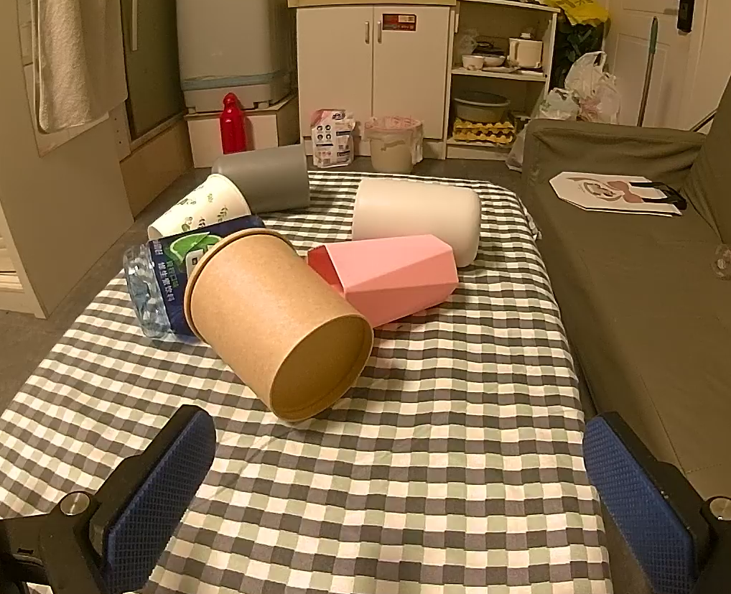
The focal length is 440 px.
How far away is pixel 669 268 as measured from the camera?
72.9cm

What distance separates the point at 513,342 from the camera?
0.301 metres

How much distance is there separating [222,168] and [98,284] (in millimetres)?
1113

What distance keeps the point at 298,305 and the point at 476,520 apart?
14.1 cm

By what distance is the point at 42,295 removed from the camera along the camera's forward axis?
110.6cm

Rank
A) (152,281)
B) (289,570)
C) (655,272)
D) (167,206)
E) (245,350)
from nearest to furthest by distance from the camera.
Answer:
(289,570), (245,350), (152,281), (655,272), (167,206)

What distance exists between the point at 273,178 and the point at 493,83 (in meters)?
1.922

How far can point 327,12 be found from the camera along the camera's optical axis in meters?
1.678

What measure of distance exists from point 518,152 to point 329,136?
2.860ft

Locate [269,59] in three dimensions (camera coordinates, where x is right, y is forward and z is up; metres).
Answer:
(-0.448, 1.748, 1.050)

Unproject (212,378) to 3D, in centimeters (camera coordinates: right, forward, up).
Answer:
(-10.3, 28.1, -5.5)

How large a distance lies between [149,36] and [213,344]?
190.9 centimetres

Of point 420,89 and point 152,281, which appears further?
point 420,89

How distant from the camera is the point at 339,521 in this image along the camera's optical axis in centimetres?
20.0

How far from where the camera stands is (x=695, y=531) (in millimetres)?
53

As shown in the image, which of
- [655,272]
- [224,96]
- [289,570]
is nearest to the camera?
[289,570]

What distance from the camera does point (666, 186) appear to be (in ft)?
3.335

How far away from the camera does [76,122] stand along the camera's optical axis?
1.096 m

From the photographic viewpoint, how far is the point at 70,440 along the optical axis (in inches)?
9.03

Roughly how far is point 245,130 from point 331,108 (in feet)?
1.377

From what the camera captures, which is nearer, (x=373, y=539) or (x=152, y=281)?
(x=373, y=539)

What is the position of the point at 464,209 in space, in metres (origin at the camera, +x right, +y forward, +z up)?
(0.078, 0.342, 0.070)
